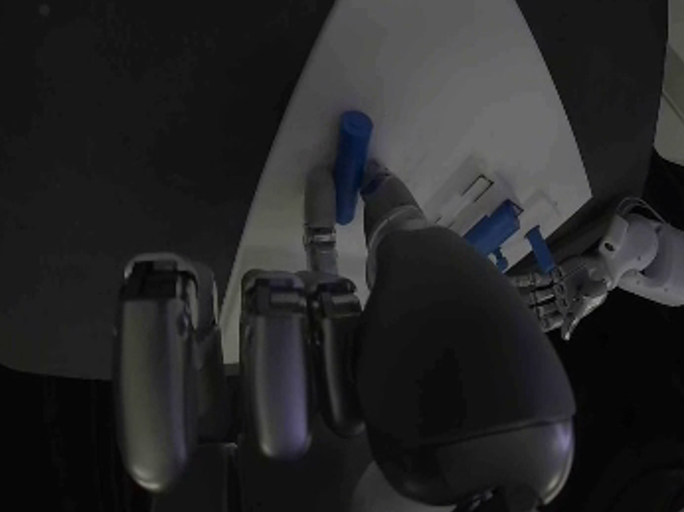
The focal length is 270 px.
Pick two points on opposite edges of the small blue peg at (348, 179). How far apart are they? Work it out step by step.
Real size ≈ 5.3 cm
Endpoints: (342, 224), (358, 111)
Size in pixels = √((358 - 342)² + (224 - 111)²) = 114 px
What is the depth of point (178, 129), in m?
0.09
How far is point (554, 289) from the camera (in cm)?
35.8
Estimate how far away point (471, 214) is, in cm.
18.6
